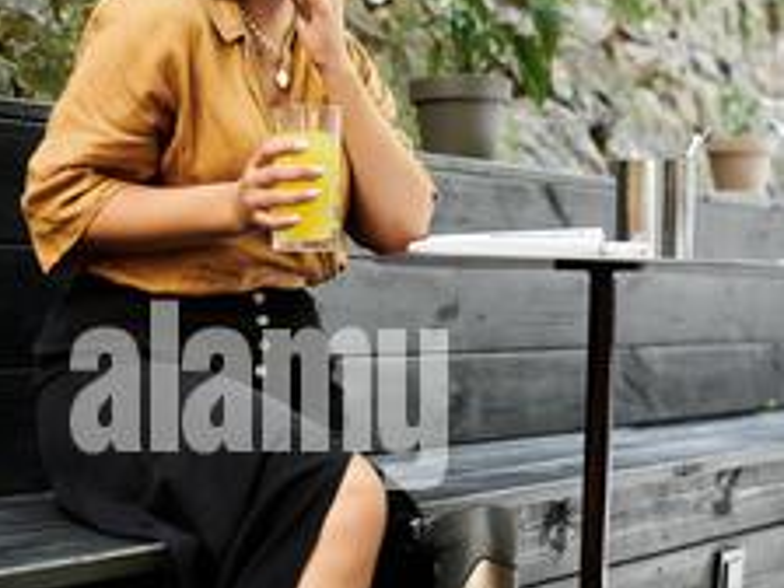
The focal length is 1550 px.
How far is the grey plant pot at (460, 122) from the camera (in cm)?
326.2
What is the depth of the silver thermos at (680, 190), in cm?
265.4
